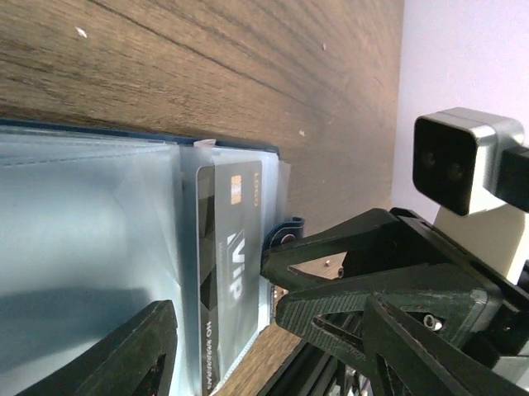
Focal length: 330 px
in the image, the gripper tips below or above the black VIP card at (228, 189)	below
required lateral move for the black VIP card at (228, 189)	left
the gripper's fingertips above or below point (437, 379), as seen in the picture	above
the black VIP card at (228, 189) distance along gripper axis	42 millimetres
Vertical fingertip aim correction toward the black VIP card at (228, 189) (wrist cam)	up
